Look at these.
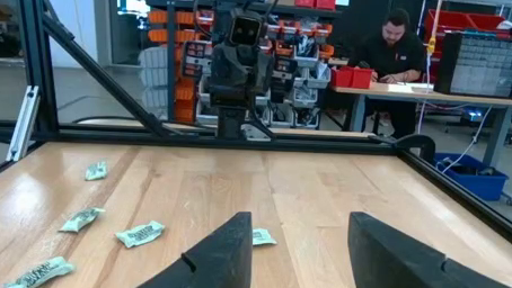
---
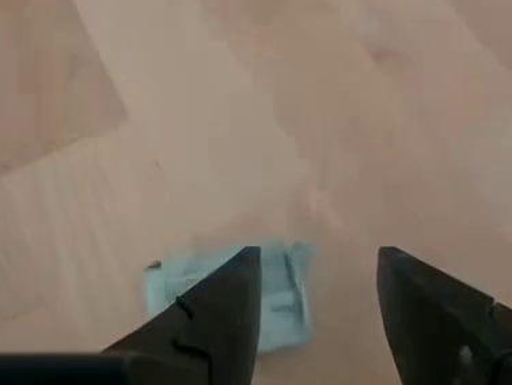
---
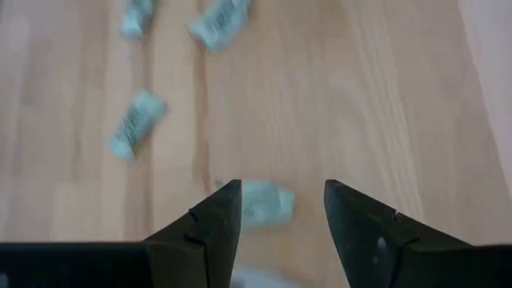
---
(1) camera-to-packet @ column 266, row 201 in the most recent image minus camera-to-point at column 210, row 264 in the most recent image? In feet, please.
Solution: 0.4
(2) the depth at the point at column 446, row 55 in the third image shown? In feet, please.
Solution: 0.6
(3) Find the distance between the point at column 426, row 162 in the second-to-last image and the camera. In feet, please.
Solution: 0.5
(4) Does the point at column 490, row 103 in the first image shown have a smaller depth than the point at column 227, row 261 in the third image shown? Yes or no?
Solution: no
